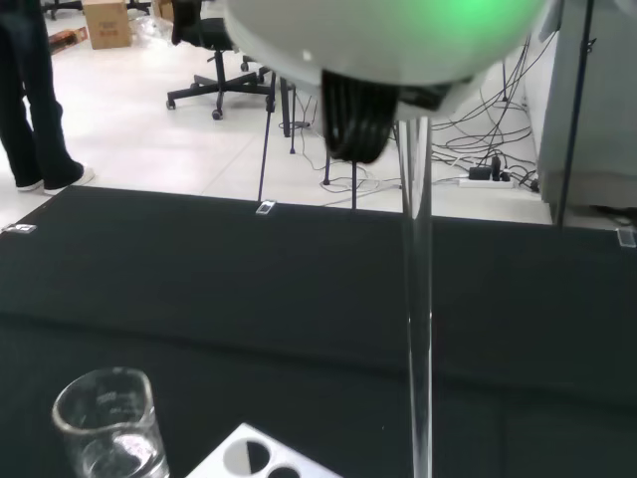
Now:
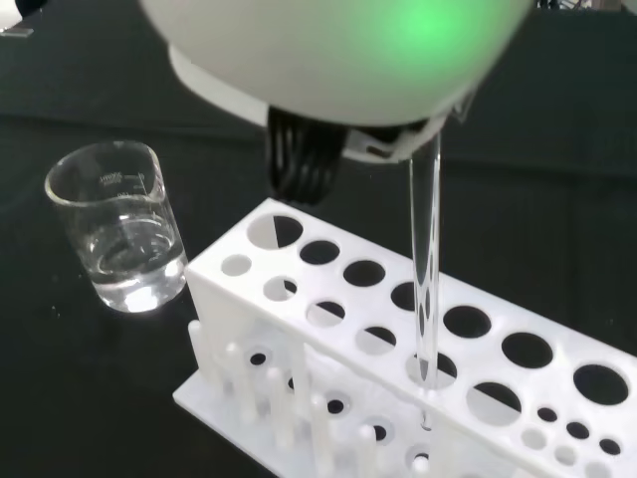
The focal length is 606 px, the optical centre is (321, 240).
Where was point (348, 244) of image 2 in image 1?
[308, 470]
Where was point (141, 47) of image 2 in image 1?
[134, 246]
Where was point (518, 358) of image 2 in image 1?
out of view
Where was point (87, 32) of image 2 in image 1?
[85, 230]
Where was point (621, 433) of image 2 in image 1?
out of view
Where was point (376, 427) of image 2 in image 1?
out of view
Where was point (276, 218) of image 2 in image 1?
[248, 444]
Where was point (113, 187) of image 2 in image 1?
[108, 404]
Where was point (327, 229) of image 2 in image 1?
[291, 456]
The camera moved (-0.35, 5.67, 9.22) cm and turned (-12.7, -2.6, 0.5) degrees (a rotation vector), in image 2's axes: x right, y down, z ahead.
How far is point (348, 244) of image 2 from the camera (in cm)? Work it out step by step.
Same point in image 1: (308, 470)
Lens distortion: small
Corrected for the turn = (308, 470) rotated by (12.7, 2.6, -0.5) degrees = (337, 326)
Disparity in y = 326 - 244 = 82 px
Pixels from centre = 326 - 240 = 86 px
Depth = (focal length × move down - pixels from centre × move ahead) / disparity = (606 × 5.67 - 86 × 9.22) / 82 = (3436.02 - 792.92) / 82 = 2643.1 / 82 = 32.2 cm
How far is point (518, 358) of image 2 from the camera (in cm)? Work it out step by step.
Same point in image 1: out of view, so can't triangulate
Estimated depth ≈ 37.2 cm
